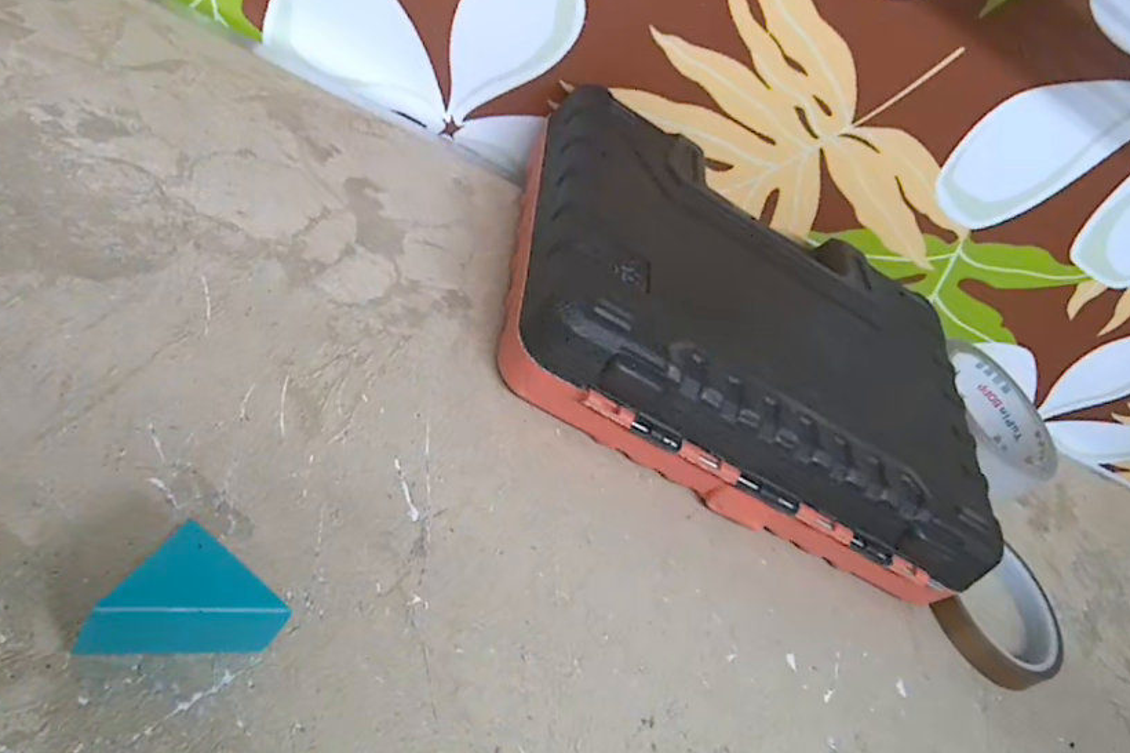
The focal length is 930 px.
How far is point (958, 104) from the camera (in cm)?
52.4
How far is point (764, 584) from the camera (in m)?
0.44
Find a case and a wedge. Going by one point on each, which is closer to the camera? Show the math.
Case: pixel (742, 344), depth ≈ 43.4 cm
Wedge: pixel (183, 601), depth ≈ 26.6 cm
Depths: 26.6 < 43.4
Answer: wedge
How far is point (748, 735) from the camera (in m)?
0.39
